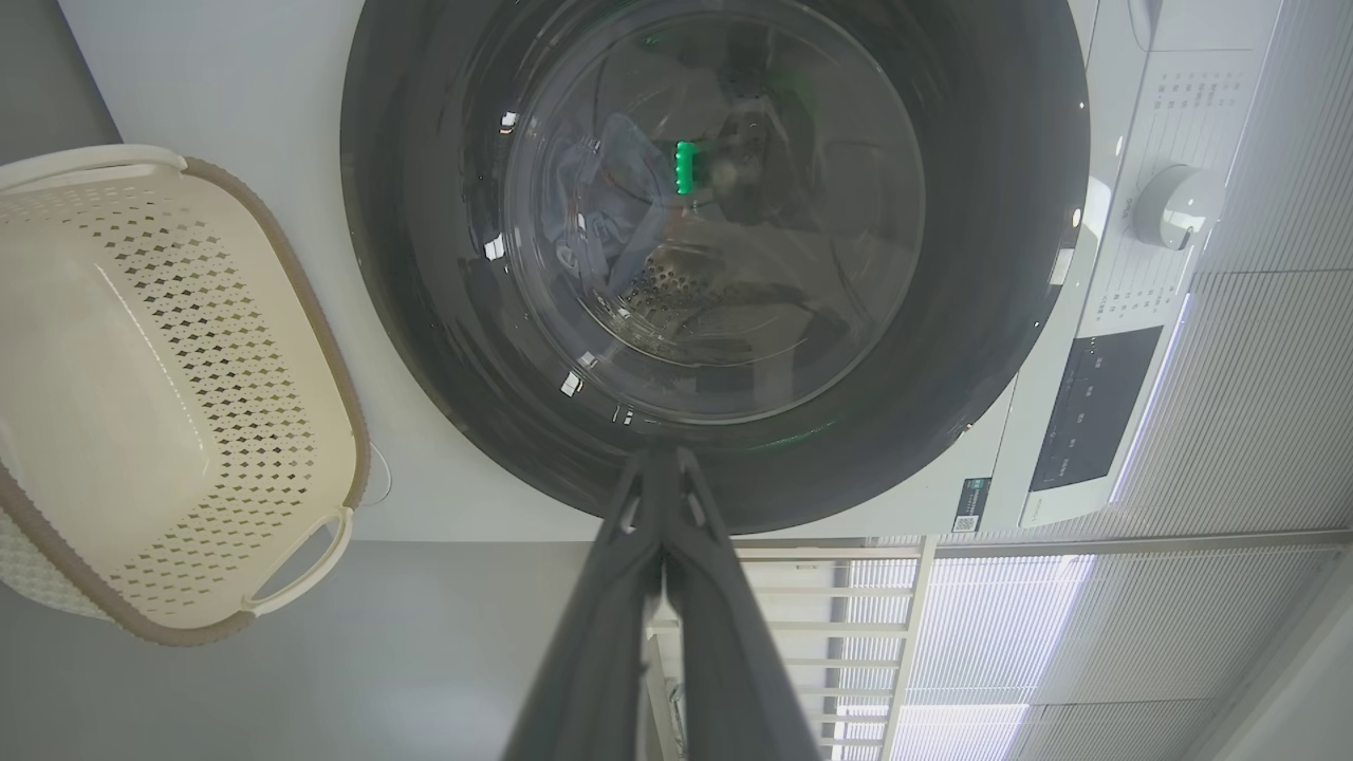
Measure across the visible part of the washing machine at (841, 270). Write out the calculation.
True size ≈ 64.9 cm
Opposite edges: (360, 270), (1191, 270)
Size in the image = 1191 − 360 = 831 px
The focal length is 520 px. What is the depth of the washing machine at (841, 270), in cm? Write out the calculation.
Depth = focal length × true size ÷ size in the image = 520 × 64.9 ÷ 831 = 40.6 cm
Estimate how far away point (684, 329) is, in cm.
46.5
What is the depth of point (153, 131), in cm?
36.8
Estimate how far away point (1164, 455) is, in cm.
67.0
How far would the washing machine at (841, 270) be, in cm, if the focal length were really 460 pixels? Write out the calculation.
Depth = focal length × true size ÷ size in the image = 460 × 64.9 ÷ 831 = 35.9 cm
